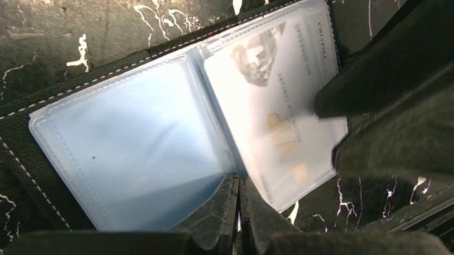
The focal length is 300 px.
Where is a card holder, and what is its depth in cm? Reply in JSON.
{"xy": [122, 143], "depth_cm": 11.2}
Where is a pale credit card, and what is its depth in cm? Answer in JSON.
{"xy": [266, 76], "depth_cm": 13.3}
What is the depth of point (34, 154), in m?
0.098
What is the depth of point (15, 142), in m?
0.095
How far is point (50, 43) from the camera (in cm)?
10.0
